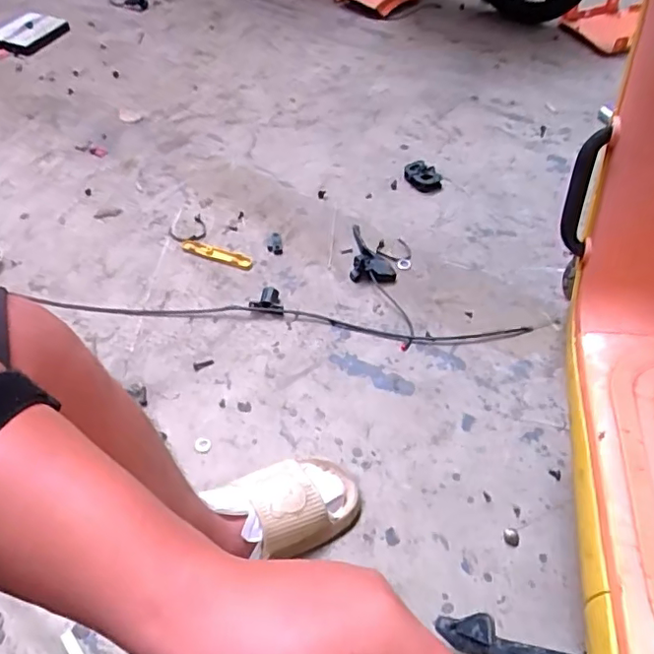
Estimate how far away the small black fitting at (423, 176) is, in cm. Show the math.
Opposite edges: (404, 177), (442, 177)
Actual size ≈ 8.1 cm
Size in pixels = 442 − 404 = 38 px
Focal length ≈ 560 px
Distance from the camera = focal length × actual size ÷ size in pixels = 560 × 8.1 ÷ 38 = 119.4 cm
